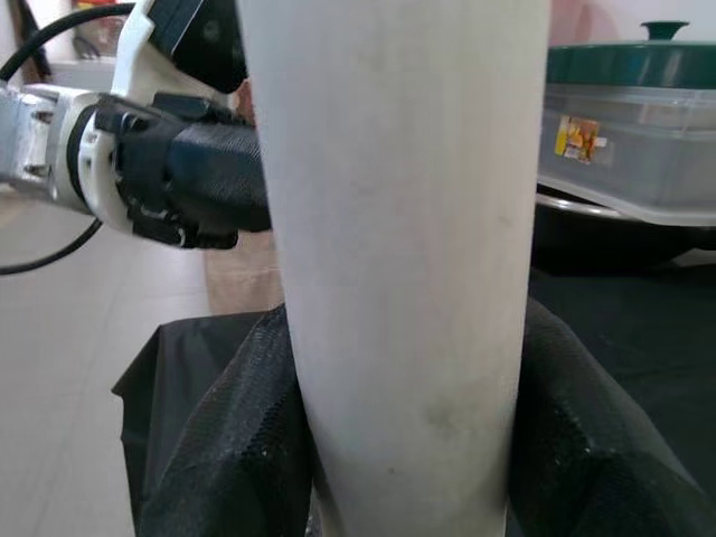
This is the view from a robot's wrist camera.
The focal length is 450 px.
1. Looking at this photo, would you say the leg at pixel <393, 225> is nearer to the camera than the surface at <104, 187>? Answer yes or no.
yes
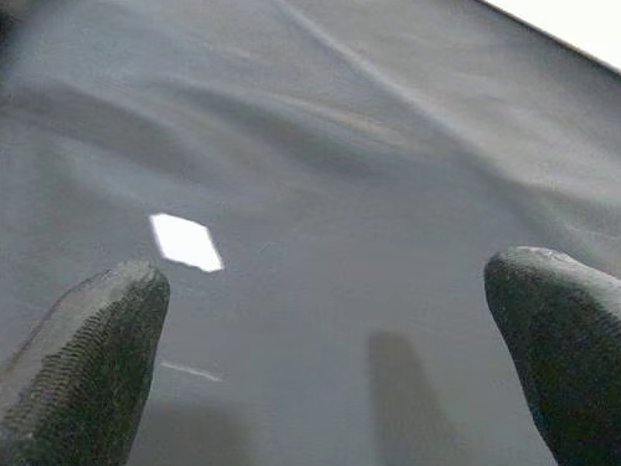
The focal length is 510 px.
2. Looking at this photo, would you say the surface at <447, 203> is nearer to the camera than the surface at <306, 270>? Answer yes or no.
no
